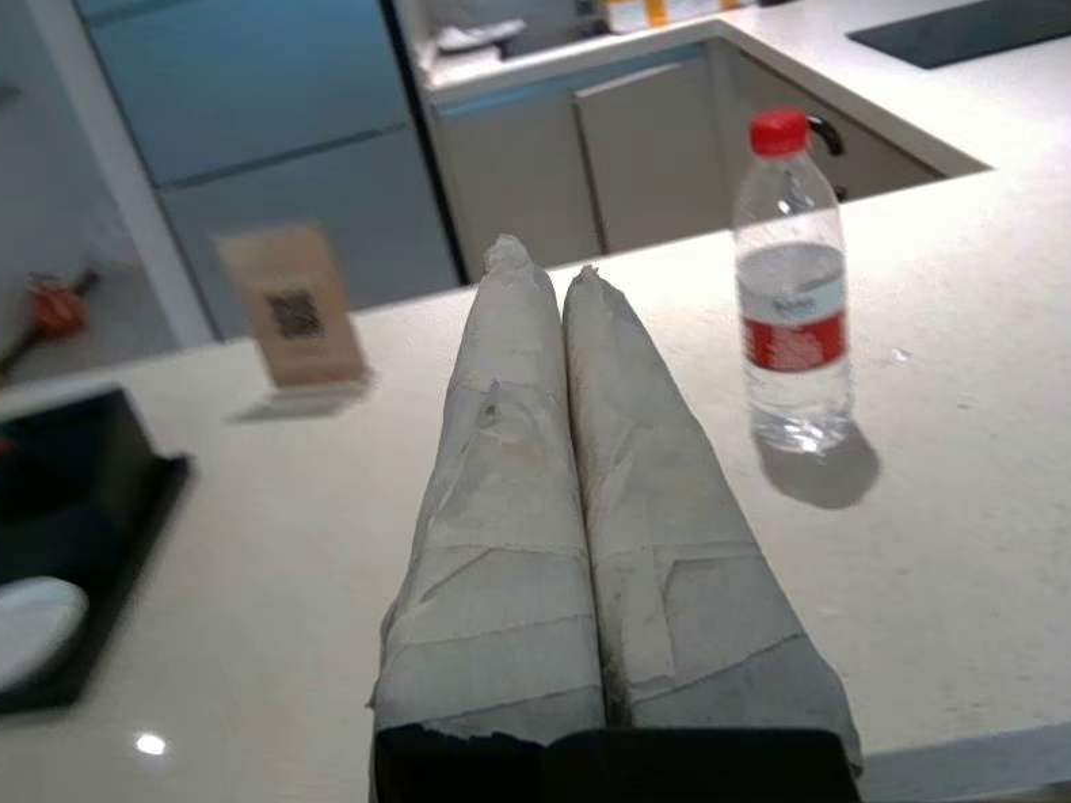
depth to the bottle ... 510mm
length (the bottle) ... 215mm
the bottle width across ... 64mm
